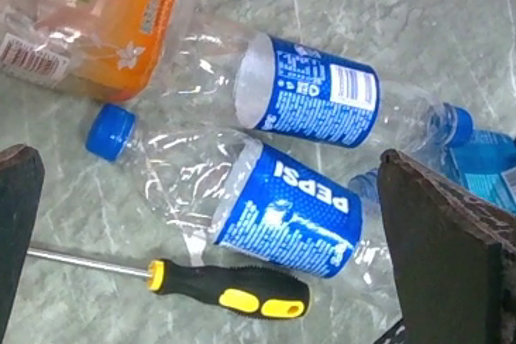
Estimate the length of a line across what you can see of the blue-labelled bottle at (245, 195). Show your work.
Real span ≈ 6.4 cm
Endpoints: (221, 244), (270, 146)
Apparent span = √((270 - 221)² + (244 - 146)²) = 110 px
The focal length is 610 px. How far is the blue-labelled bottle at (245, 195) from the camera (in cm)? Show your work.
Depth = focal length · real span / apparent span = 610 · 6.4 / 110 = 35.5 cm
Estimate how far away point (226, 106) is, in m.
0.366
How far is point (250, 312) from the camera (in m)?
0.357
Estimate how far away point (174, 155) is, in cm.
35.8
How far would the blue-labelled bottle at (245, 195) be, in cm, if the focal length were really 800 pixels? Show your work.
Depth = focal length · real span / apparent span = 800 · 6.4 / 110 = 46.5 cm
